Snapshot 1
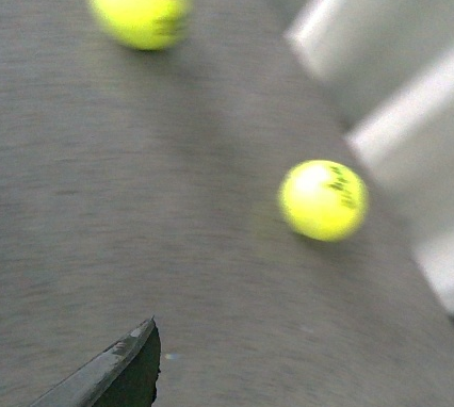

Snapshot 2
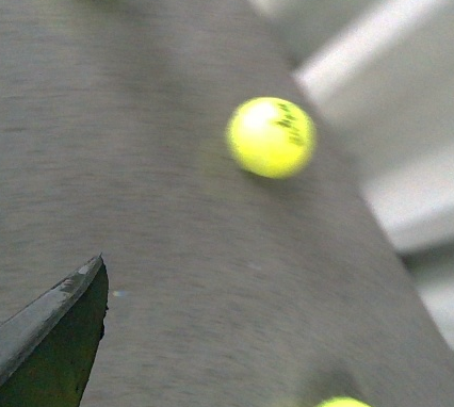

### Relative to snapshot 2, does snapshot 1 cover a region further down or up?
up

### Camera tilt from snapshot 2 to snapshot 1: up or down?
up

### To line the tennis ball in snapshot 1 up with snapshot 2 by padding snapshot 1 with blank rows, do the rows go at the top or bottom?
bottom

